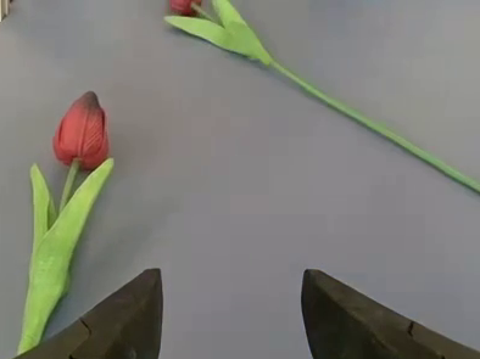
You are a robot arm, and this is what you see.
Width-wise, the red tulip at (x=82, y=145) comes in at 3.0 cm.
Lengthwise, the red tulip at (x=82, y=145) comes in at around 4.4 cm.
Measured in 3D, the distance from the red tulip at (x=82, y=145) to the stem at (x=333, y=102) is 18.7 cm.
